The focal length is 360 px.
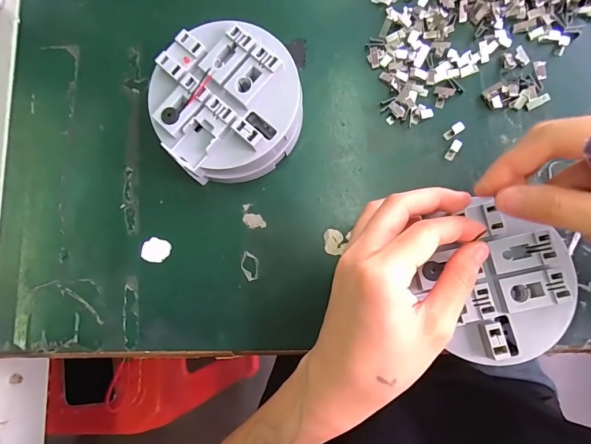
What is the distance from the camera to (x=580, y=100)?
9.98 inches

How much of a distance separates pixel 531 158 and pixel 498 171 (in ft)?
0.051

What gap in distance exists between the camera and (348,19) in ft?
0.917

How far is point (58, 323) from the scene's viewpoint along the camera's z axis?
260mm

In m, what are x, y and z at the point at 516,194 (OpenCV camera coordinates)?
(0.112, -0.014, 0.182)

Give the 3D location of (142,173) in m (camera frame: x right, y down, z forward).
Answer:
(-0.116, -0.036, 0.272)

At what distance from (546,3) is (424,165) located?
0.489 ft

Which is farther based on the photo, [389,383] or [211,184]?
[211,184]

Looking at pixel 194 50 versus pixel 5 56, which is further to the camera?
pixel 5 56

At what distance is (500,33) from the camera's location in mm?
263

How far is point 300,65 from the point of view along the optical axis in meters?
0.278

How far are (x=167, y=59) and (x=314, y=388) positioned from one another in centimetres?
22.9

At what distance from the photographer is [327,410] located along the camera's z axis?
197 mm

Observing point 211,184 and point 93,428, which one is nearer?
point 211,184

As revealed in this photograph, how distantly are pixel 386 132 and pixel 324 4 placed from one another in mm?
116

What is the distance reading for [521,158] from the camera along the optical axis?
0.598ft

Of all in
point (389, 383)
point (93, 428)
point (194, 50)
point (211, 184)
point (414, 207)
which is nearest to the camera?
point (389, 383)

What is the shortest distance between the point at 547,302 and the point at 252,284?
18.6 cm

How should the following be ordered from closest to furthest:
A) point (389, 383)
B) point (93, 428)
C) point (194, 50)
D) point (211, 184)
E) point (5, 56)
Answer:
1. point (389, 383)
2. point (194, 50)
3. point (211, 184)
4. point (5, 56)
5. point (93, 428)

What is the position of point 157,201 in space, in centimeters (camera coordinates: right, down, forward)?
(-10.3, -1.5, 26.9)

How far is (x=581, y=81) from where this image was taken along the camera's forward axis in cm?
25.5

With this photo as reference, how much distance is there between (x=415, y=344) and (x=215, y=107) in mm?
186

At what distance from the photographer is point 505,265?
22.3cm
